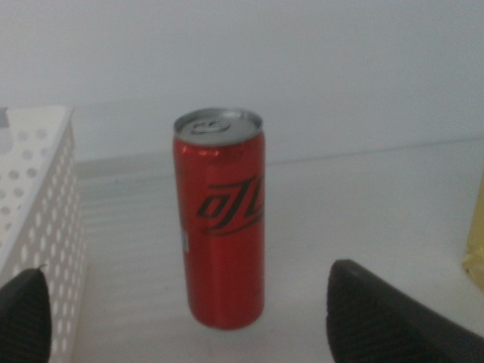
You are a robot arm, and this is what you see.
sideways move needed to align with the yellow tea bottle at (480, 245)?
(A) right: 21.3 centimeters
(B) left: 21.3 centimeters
A
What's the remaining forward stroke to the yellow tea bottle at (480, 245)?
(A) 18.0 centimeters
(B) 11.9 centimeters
A
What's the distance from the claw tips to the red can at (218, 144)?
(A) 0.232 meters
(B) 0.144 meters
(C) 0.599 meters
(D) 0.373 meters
B
